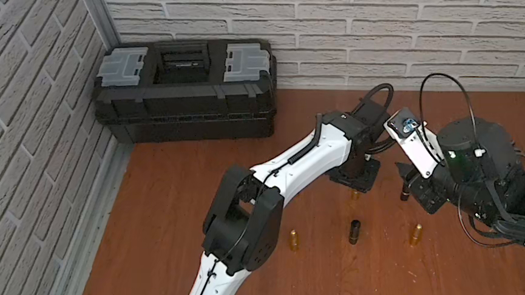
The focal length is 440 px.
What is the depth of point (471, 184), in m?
0.483
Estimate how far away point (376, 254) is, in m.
0.932
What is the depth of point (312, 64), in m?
1.218
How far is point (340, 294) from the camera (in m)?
0.877
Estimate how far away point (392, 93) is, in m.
0.886
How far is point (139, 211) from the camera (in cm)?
99.7
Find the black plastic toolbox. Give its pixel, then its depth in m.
(191, 88), 0.982 m
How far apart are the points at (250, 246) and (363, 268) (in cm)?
39.2
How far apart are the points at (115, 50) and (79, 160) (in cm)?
27.1
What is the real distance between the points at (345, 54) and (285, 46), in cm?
16.2
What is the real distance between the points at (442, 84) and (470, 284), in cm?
58.5
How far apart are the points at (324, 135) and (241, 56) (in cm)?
44.0
